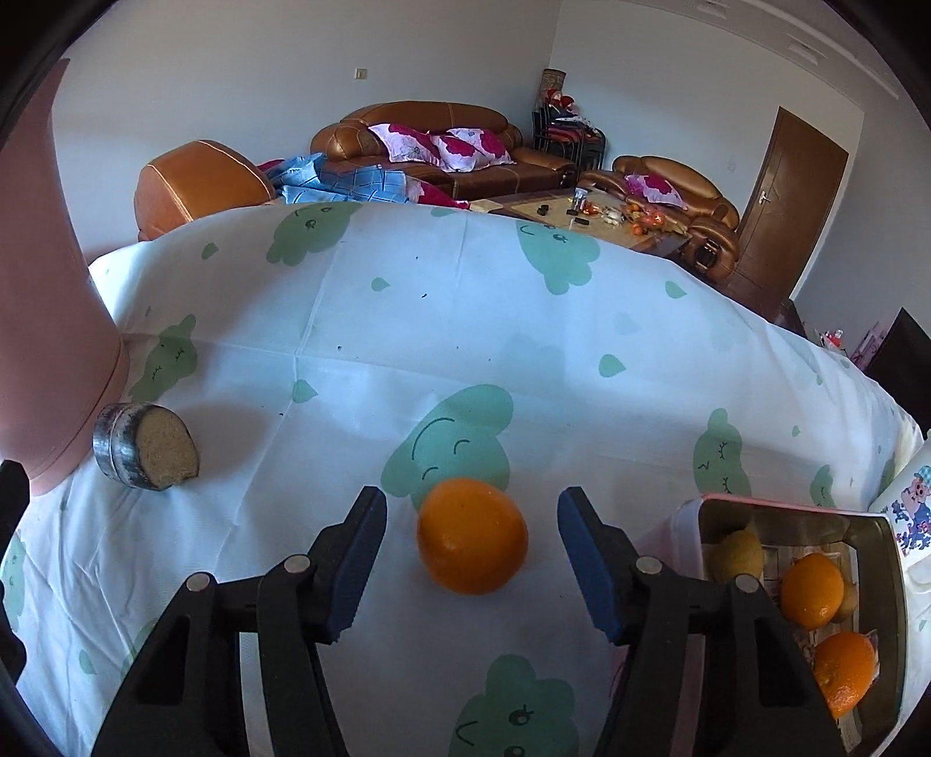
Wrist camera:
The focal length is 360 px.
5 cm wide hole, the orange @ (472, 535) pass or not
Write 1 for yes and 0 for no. 1
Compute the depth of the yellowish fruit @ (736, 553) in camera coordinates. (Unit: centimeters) about 10.7 cm
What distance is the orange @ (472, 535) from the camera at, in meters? about 0.094 m
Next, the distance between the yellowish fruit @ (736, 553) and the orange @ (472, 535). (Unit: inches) about 4.4 in
